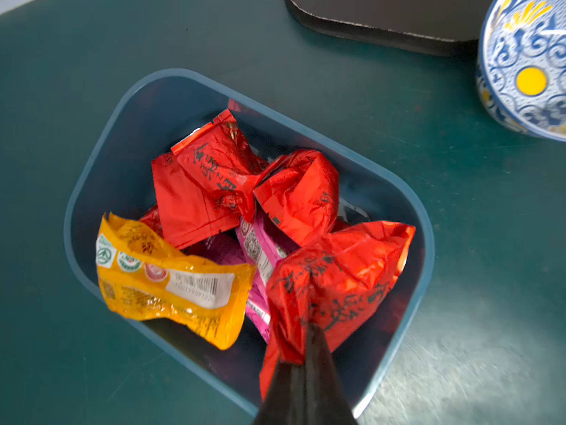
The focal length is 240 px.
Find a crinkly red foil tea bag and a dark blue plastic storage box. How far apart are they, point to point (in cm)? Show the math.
Crinkly red foil tea bag: pixel (341, 265), depth ≈ 9.5 cm
Dark blue plastic storage box: pixel (127, 147), depth ≈ 18.4 cm
Gap in the image plane ≈ 16.6 cm
Depth gap = 18.4 − 9.5 = 8.9 cm
Total distance = √(gap in the image plane² + depth gap²) = √(16.6² + 8.9²) = 18.8 cm
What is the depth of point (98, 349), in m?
0.234
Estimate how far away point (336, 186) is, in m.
0.161
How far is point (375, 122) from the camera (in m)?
0.211
